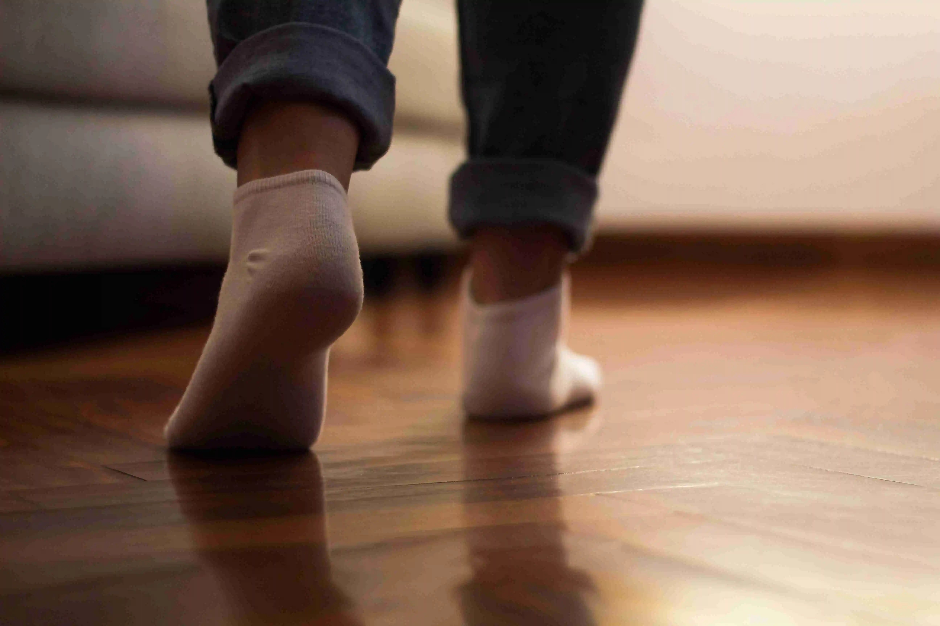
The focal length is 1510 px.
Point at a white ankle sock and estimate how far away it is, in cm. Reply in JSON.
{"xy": [274, 318], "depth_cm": 92.2}
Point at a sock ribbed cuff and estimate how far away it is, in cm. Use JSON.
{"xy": [288, 183], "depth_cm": 93.5}
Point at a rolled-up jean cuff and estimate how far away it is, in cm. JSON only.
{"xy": [305, 81], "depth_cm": 92.6}
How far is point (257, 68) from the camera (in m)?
0.926
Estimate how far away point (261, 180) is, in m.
0.944
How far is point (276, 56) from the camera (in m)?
0.926
